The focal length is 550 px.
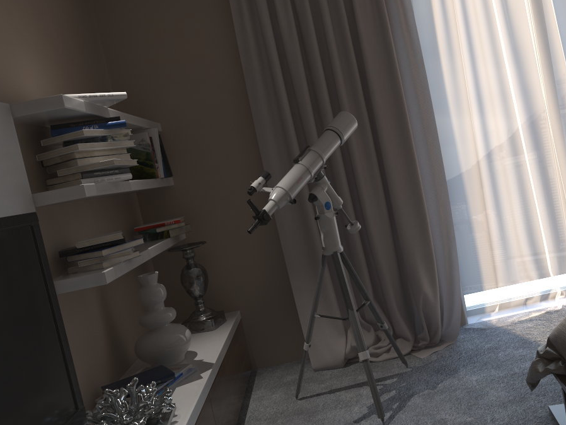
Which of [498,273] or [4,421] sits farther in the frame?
[498,273]

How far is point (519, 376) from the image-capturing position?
2.53 meters

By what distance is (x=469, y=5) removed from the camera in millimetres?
3166

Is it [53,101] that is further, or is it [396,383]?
[396,383]

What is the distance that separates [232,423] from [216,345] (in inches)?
14.8

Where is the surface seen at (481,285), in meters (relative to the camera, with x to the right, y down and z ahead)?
(1.22, 0.45, 3.31)

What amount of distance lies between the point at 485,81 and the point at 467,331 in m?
1.51

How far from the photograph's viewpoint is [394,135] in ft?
10.4

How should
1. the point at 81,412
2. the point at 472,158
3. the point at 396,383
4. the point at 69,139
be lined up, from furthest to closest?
the point at 472,158, the point at 396,383, the point at 69,139, the point at 81,412

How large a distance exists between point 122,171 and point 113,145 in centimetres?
14

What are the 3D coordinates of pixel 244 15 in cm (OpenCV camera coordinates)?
(-21, -113, 320)

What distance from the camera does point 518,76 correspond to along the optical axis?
3.24 meters

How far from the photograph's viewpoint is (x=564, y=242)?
3.24 meters

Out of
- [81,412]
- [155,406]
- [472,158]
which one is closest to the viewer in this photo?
[81,412]

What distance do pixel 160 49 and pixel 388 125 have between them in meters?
1.42

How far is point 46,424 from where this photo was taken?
1.61 metres

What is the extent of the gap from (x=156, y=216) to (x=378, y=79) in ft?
5.09

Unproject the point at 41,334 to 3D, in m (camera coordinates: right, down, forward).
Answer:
(-0.69, 0.35, 1.68)

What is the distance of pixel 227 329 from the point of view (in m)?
3.06

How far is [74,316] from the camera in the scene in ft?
7.59

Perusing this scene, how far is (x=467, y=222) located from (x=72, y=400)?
2381 millimetres

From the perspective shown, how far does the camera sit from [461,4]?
3216mm
